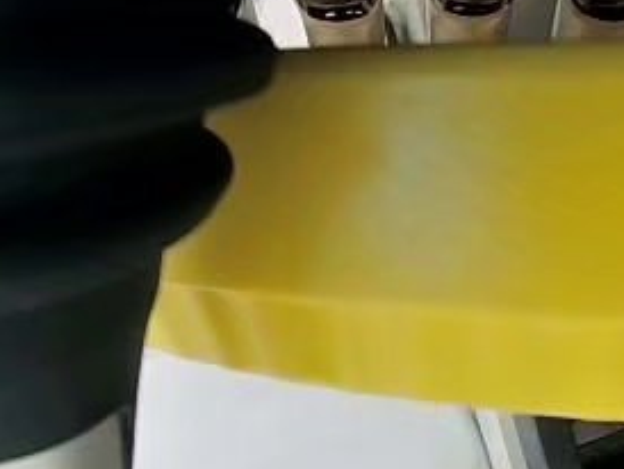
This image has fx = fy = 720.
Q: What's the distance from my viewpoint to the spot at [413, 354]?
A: around 10.0 cm
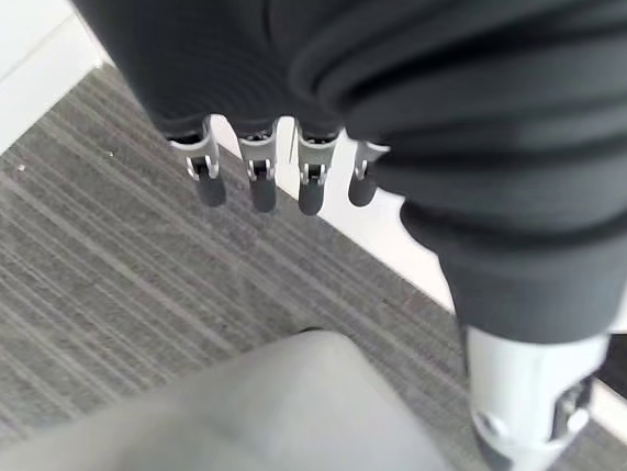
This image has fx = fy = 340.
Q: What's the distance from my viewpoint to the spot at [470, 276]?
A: around 6.1 cm
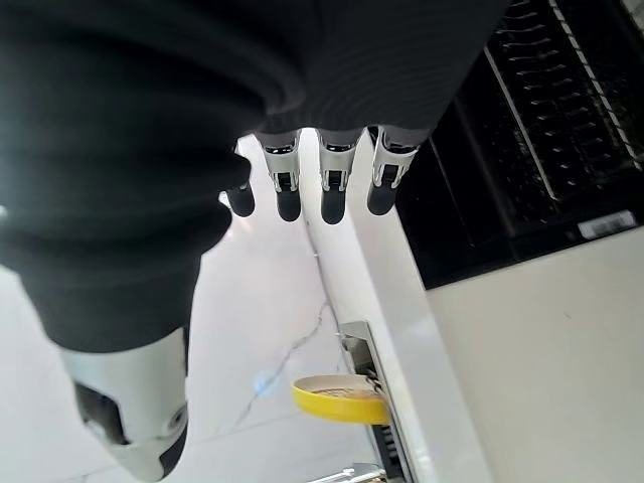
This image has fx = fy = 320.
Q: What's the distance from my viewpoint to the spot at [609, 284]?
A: around 29.3 cm
